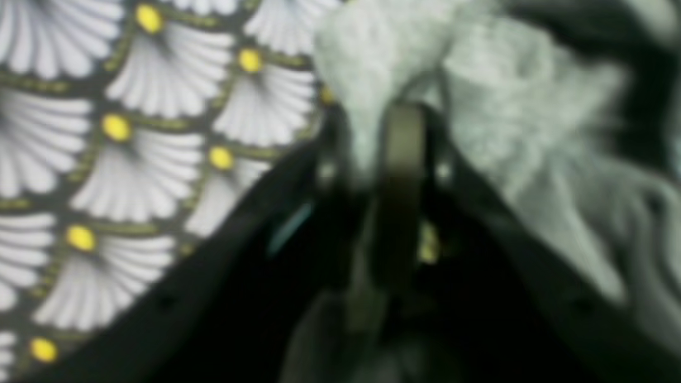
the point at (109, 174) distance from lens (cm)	11
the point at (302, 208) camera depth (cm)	9
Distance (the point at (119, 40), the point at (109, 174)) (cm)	3
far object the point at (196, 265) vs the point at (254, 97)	point at (254, 97)
